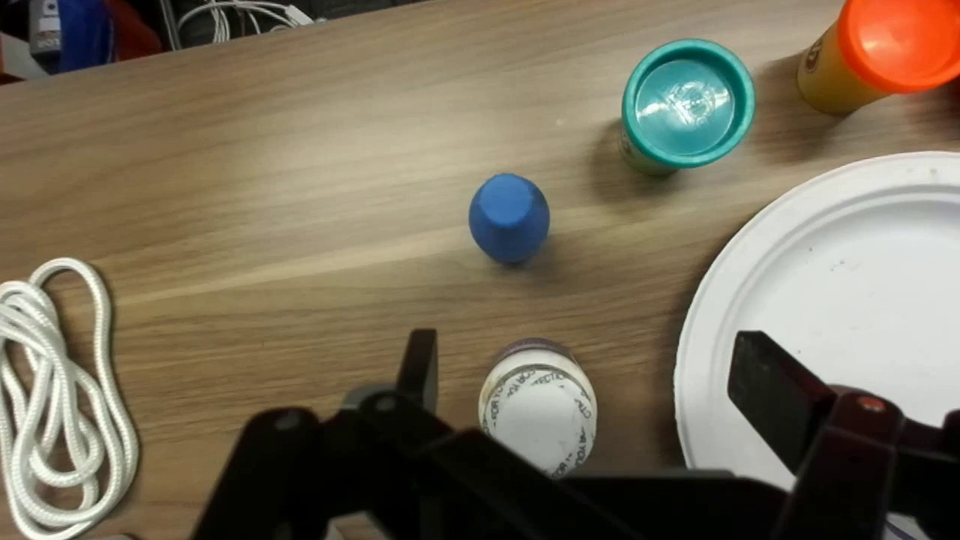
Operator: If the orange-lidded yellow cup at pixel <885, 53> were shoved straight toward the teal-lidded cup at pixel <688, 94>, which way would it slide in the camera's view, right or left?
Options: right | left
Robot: left
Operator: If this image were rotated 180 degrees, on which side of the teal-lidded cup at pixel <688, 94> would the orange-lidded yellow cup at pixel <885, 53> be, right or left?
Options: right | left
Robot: left
